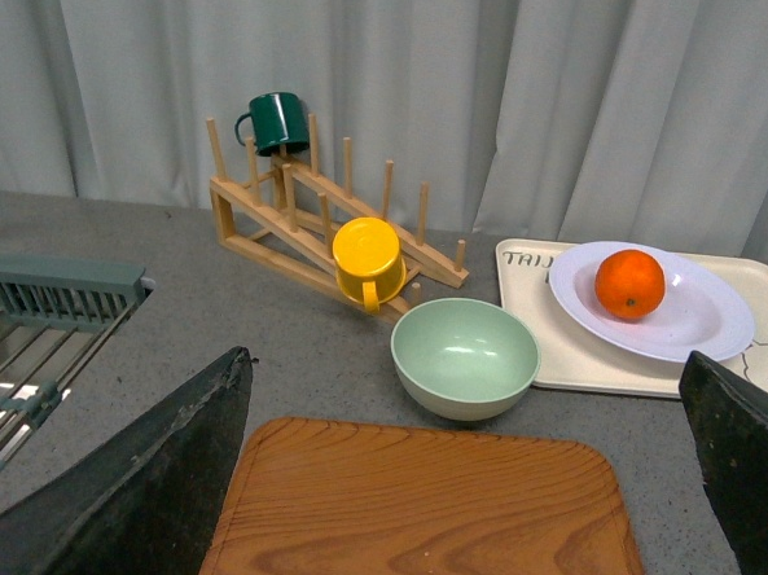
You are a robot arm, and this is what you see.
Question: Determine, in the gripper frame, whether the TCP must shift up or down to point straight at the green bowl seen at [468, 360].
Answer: down

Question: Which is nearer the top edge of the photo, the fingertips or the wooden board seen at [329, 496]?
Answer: the fingertips

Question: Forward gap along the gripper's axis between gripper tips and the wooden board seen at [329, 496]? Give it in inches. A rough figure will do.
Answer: 7 inches

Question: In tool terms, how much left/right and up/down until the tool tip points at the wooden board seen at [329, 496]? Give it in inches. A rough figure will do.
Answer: left: 3 inches and down: 11 inches

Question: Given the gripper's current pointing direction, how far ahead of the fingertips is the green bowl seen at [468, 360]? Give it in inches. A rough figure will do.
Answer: 13 inches

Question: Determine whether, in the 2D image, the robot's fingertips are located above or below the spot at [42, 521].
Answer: above

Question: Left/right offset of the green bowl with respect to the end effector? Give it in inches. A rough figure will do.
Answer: right: 2 inches

